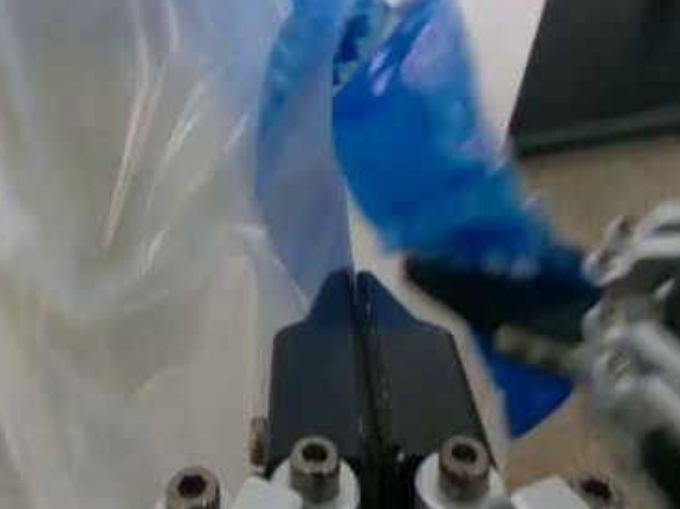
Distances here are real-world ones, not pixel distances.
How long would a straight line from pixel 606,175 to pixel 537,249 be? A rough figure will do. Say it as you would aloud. Ninety-six centimetres
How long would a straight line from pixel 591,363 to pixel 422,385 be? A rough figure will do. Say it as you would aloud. Twelve centimetres
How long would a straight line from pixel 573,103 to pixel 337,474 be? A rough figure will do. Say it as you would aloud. One hundred seven centimetres
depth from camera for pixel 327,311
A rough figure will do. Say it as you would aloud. Thirteen centimetres
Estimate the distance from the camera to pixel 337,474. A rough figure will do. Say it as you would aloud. Nine centimetres
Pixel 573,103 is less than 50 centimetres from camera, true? No
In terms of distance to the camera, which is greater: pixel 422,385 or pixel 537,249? Pixel 537,249
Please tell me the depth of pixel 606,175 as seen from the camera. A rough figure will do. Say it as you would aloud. One hundred seven centimetres
